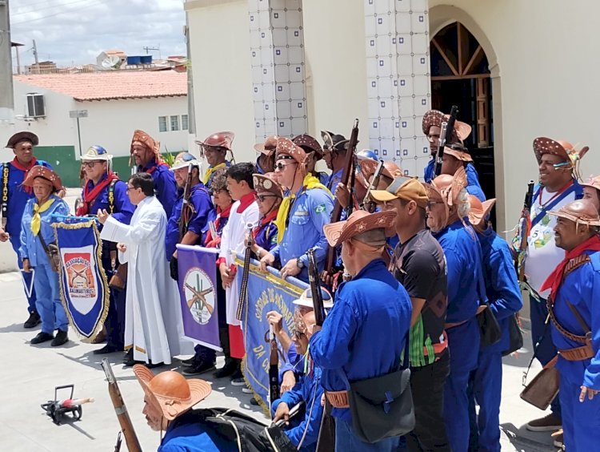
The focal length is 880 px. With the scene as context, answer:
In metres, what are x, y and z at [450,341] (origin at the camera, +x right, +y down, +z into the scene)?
(0.90, 0.69, 5.25)

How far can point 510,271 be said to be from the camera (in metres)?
5.50

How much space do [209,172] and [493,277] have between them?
4.03 m

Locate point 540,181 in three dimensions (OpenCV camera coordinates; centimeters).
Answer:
(176, -33, 642)

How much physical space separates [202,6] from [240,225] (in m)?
7.20

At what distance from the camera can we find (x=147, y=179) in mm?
7992

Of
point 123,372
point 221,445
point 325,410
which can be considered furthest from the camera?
point 123,372

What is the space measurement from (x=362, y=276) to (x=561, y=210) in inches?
57.0

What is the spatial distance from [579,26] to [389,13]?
1780 mm

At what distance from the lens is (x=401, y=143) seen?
26.5 ft

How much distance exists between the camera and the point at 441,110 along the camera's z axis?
11.0m

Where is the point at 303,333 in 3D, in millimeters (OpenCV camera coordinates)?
(19, 569, 4629)

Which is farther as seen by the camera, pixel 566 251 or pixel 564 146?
pixel 564 146

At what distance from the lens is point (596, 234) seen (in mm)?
4887

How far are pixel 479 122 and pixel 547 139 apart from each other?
4409mm

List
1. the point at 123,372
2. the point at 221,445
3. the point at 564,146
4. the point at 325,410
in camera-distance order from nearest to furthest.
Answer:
the point at 221,445, the point at 325,410, the point at 564,146, the point at 123,372

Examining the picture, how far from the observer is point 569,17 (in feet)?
26.9

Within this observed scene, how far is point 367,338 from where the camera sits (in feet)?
13.4

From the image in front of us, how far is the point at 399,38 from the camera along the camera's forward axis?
7992mm

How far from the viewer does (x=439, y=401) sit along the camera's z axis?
4.90 m

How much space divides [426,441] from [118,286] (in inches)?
172

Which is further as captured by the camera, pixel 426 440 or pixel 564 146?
pixel 564 146

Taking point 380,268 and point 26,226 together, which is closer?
point 380,268
